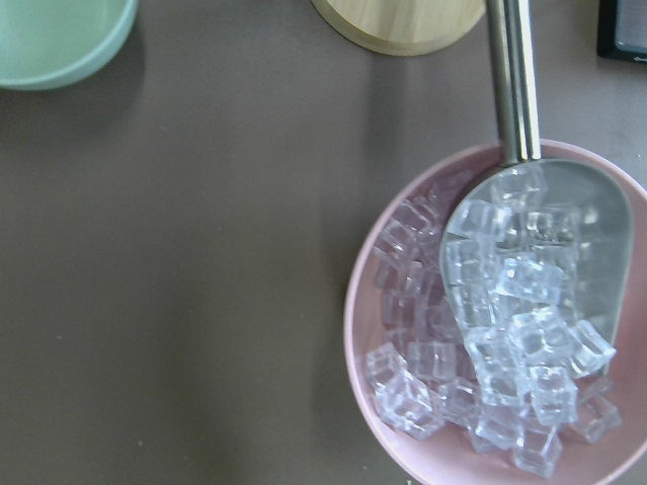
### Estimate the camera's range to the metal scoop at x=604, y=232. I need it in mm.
253 mm

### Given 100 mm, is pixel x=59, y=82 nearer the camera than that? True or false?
False

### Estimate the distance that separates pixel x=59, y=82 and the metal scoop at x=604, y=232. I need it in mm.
320 mm

